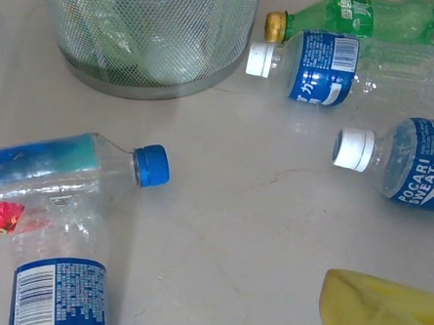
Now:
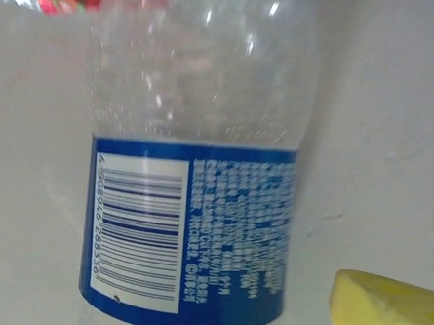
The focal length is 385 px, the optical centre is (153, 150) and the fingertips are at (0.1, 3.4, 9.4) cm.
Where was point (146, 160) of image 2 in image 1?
[37, 267]
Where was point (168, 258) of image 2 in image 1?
[48, 303]
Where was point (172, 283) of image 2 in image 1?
[50, 314]
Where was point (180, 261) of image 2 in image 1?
[54, 303]
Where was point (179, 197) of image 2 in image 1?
[52, 278]
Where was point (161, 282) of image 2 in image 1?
[46, 314]
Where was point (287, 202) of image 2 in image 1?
[98, 282]
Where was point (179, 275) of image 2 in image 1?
[53, 310]
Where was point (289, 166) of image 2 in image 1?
[98, 267]
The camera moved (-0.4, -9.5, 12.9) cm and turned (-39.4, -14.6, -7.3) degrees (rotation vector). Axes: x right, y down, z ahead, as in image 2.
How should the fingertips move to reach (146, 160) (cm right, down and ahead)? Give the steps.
In image 1: (37, 267)
Lens distortion: small
With the camera's turn undone = (37, 267) rotated by (39.4, 14.6, 7.3) degrees = (143, -19)
Shift in y = -19 - 160 = -179 px
Pixels from centre = -19 - 150 = -169 px
Depth = (focal length * move down - pixels from centre * move ahead) / shift = (385 * (-9.5) - (-169) * 12.9) / (-179) = (-3657.5 - (-2180.1)) / (-179) = -1477.4 / (-179) = 8.3 cm
Right of the camera = (x - centre x) * depth / focal length = (146 - 153) * 8.3 / 385 = -0.2 cm
Down from the camera = (y - centre y) * depth / focal length = (160 - 150) * 8.3 / 385 = 0.2 cm
From the fingertips = (right, down, depth) - fingertips = (-0.2, 0.2, 8.3) - (0.1, 3.4, 9.4) = (-0.3, -3.2, -1.1) cm
If I closed now, would that point be between the fingertips? no
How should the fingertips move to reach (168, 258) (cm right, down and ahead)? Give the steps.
In image 1: (48, 303)
Lens distortion: small
With the camera's turn undone = (48, 303) rotated by (39.4, 14.6, 7.3) degrees = (153, 18)
Shift in y = 18 - 258 = -240 px
Pixels from centre = 18 - 150 = -132 px
Depth = (focal length * move down - pixels from centre * move ahead) / shift = (385 * (-9.5) - (-132) * 12.9) / (-240) = (-3657.5 - (-1702.8)) / (-240) = -1954.7 / (-240) = 8.1 cm
Right of the camera = (x - centre x) * depth / focal length = (168 - 153) * 8.1 / 385 = 0.3 cm
Down from the camera = (y - centre y) * depth / focal length = (258 - 150) * 8.1 / 385 = 2.3 cm
From the fingertips = (right, down, depth) - fingertips = (0.3, 2.3, 8.1) - (0.1, 3.4, 9.4) = (0.2, -1.1, -1.3) cm
If I closed now, would that point be between the fingertips? maybe
